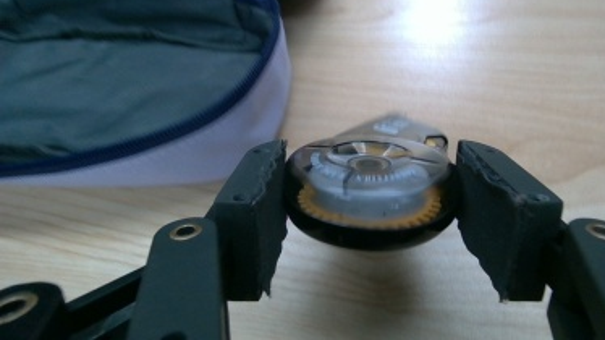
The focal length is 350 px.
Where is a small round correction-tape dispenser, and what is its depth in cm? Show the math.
Position in the image: (368, 190)
Endpoints: (284, 186), (451, 179)
Size in pixels = sqrt((451 - 284)^2 + (186 - 179)^2) = 167 px
Actual size ≈ 4.4 cm
Depth = focal length * actual size / size in pixels = 350 * 4.4 / 167 = 9.2 cm
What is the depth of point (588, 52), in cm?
20.1
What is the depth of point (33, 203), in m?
0.163
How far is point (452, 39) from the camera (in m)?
0.214
